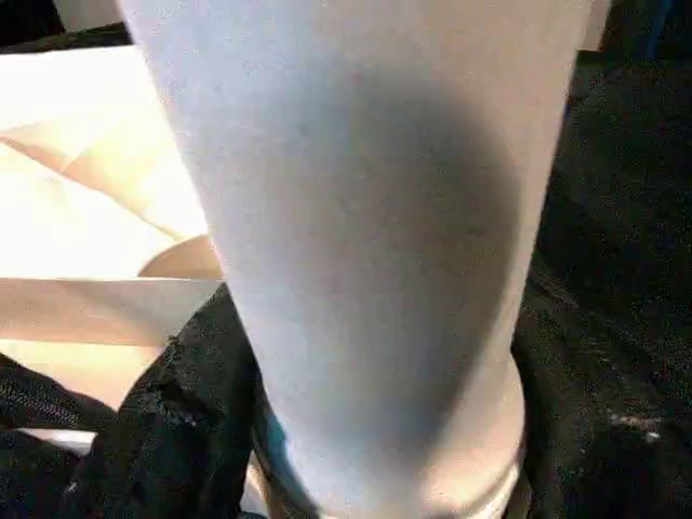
- What distance is the spot at pixel (x=516, y=431) from the camera at? Answer in centimeters.
- Close to 7.4 cm.
- What distance is the spot at pixel (x=162, y=461) from the camera at? Answer in centimeters.
- Close to 6.1 cm.
